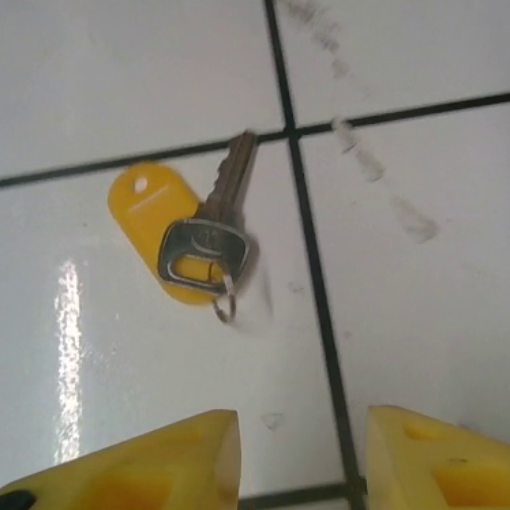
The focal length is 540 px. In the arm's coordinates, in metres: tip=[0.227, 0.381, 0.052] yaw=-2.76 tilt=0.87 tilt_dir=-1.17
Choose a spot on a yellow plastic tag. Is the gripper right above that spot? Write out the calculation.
Yellow plastic tag: pixel (152, 212)
Going straight down, the gripper lands at: (310, 447)
Error right in the picture ≈ -0.044 m
Error up in the picture ≈ 0.065 m
Picture right, in the arm's axes = (cos(yaw), sin(yaw)) = (cos(-2.76), sin(-2.76)) = (-0.928, -0.372)
Picture up, in the arm's axes = (-sin(yaw), cos(yaw)) = (0.372, -0.928)
Move = error right × picture right + error up × picture up = -0.044 × (-0.928, -0.372) + 0.065 × (0.372, -0.928) = (0.065, -0.044) m
Target = tip + move = (0.227, 0.381) + (0.065, -0.044) = (0.292, 0.337) m
Distance to move = √(0.065² + (-0.044)²) = 0.078 m
Lined up (within 0.02 m)? 0.078 ≥ 0.02, so no
